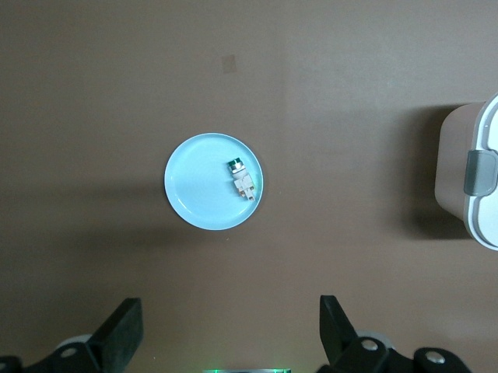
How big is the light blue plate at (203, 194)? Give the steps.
Actual span ≈ 18.3 cm
Opposite edges: (179, 147), (248, 216)
Span in pixels = √((248 − 179)² + (216 − 147)²) = 98 px
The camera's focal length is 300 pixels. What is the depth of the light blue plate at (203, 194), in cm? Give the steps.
Depth = focal length × actual span ÷ span in pixels = 300 × 18.3 ÷ 98 = 56.0 cm
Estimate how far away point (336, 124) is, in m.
0.55
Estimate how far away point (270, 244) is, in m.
0.60
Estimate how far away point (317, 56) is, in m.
0.53
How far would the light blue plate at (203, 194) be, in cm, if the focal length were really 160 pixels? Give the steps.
Depth = focal length × actual span ÷ span in pixels = 160 × 18.3 ÷ 98 = 29.9 cm
